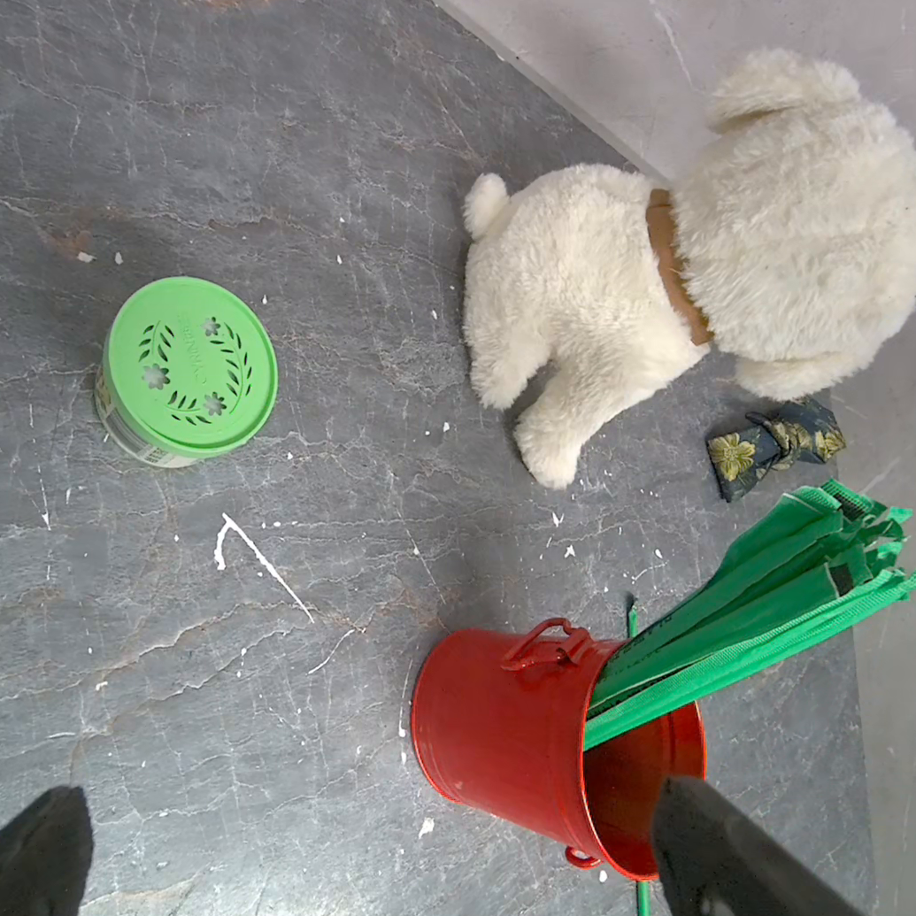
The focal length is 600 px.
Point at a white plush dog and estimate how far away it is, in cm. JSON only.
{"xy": [804, 206], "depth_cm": 26.6}
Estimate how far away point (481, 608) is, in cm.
36.8
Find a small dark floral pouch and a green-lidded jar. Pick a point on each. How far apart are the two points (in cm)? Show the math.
Small dark floral pouch: pixel (792, 434), depth ≈ 57.4 cm
Green-lidded jar: pixel (184, 394), depth ≈ 23.2 cm
Gap in the image plane ≈ 47.8 cm
Depth gap = 57.4 − 23.2 = 34.2 cm
Distance = √(gap in the image plane² + depth gap²) = √(47.8² + 34.2²) = 58.8 cm
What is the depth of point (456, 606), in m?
0.357
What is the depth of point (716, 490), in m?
0.549
